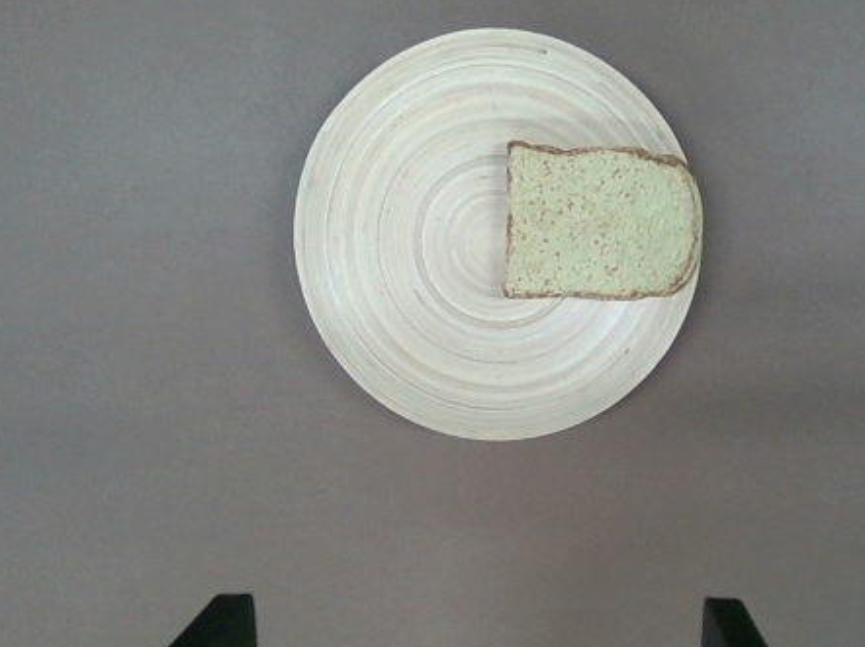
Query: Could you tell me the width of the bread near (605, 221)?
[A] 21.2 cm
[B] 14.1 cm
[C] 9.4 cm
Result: B
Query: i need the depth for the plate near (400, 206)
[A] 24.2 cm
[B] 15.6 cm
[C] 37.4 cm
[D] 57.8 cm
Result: D
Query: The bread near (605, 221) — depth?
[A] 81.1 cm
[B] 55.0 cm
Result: B
